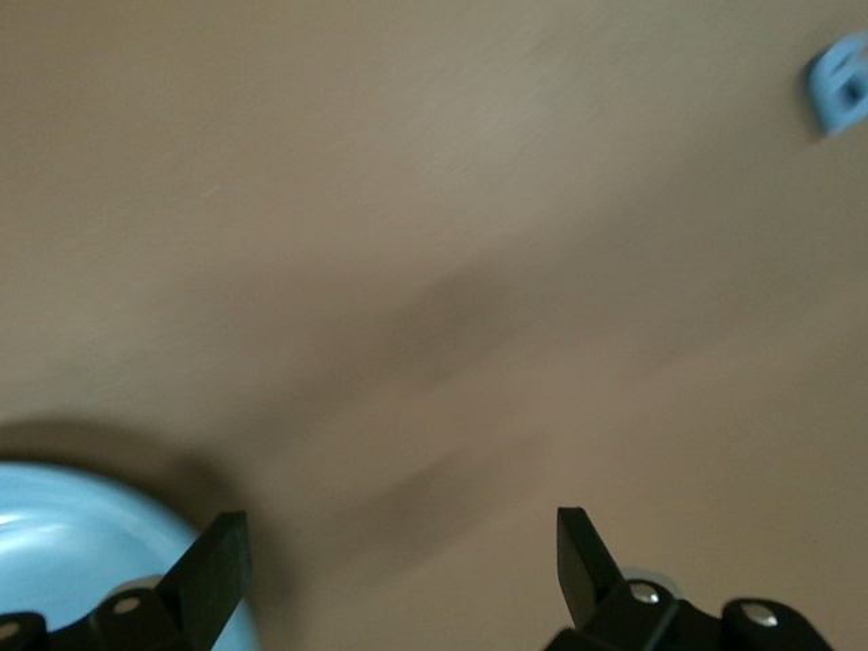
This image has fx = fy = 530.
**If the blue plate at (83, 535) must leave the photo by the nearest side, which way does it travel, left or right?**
left

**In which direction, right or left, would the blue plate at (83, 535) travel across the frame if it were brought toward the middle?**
right

